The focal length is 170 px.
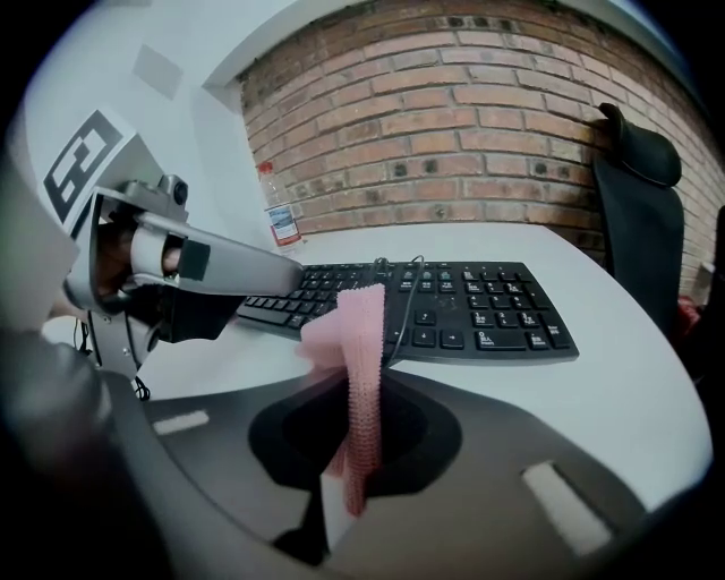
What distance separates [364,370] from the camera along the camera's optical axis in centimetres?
8.2

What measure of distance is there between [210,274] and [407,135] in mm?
490

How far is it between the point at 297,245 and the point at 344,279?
25.5 cm

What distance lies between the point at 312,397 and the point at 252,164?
0.770 meters

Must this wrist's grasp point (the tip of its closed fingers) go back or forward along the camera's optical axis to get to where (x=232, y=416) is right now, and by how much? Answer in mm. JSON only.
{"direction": "back", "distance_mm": 66}

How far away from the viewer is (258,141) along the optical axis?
17.58 inches

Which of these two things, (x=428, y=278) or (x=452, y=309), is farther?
(x=428, y=278)

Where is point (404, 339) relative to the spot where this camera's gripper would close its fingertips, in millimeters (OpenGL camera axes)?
(36, 14, -9)

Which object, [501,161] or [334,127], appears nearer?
[501,161]

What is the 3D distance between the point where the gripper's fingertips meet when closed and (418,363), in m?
0.051

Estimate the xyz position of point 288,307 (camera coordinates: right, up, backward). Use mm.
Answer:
(-81, -26, -174)

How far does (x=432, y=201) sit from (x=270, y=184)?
39.8 centimetres

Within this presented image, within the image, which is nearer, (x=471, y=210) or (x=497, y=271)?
(x=497, y=271)

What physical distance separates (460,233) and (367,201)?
10.71 inches

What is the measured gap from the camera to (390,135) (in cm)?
35.1

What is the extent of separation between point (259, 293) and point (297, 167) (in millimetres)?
557

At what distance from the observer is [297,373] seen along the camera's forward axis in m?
0.134

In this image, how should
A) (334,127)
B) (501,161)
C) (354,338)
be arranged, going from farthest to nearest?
(334,127) > (501,161) > (354,338)

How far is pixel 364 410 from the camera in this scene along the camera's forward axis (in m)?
0.080

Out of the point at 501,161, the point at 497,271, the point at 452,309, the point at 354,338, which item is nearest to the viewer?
the point at 354,338

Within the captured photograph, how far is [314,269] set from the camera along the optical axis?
0.239m

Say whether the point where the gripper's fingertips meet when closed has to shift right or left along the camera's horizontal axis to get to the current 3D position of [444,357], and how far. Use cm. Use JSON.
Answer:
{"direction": "right", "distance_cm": 5.9}

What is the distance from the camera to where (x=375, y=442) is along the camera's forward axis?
0.082 m

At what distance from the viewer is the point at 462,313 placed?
0.123 meters

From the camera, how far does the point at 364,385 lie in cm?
8.0

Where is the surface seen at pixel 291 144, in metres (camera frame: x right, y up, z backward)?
(-0.228, 0.442, -0.431)

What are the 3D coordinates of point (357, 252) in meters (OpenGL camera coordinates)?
(-0.013, 0.064, -0.345)
